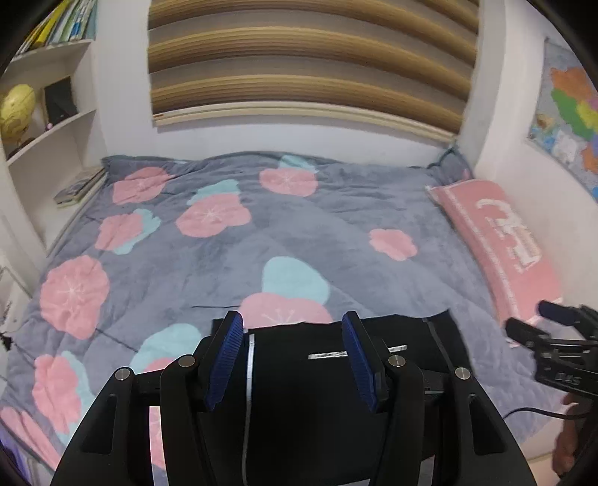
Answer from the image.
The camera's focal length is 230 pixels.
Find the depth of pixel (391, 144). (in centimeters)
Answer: 93.9 cm.
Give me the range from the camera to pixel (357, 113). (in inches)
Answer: 31.3 in.
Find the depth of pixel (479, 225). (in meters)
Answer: 0.657 m.
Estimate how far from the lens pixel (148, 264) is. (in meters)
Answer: 0.531 m.
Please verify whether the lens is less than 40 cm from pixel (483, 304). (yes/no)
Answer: No.
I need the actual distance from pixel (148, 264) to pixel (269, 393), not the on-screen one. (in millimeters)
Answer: 447 mm.
